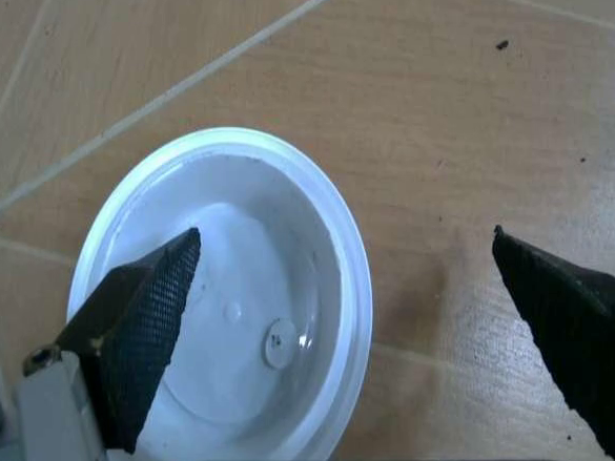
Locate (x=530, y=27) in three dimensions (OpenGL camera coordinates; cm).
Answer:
(11.1, 7.6, -16.8)

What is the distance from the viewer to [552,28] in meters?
0.167

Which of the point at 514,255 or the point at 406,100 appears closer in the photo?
the point at 514,255

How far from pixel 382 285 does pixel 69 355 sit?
108 millimetres

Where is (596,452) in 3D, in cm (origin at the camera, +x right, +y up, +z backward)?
(11.0, -6.3, -12.6)

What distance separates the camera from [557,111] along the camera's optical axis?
156 millimetres

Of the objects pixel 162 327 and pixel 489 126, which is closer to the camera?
pixel 162 327

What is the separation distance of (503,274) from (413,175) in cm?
5.1

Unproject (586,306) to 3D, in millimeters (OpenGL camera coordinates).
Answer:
(68, -14, -82)

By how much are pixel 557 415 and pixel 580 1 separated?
0.153 metres

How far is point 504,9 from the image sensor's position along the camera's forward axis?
17.1cm

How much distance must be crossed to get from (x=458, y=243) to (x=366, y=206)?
0.135ft

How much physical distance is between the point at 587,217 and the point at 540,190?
2.1cm

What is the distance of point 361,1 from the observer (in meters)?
0.175

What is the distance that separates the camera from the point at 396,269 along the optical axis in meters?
0.143

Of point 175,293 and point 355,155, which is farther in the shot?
point 355,155

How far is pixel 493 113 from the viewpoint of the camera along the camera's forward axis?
0.158 m

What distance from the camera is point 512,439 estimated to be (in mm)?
127

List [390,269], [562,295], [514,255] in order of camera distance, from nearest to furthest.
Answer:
1. [562,295]
2. [514,255]
3. [390,269]

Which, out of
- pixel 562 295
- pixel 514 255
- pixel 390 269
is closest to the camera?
pixel 562 295

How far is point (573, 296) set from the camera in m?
0.086

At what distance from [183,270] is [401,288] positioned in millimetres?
85

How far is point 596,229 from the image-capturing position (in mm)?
145
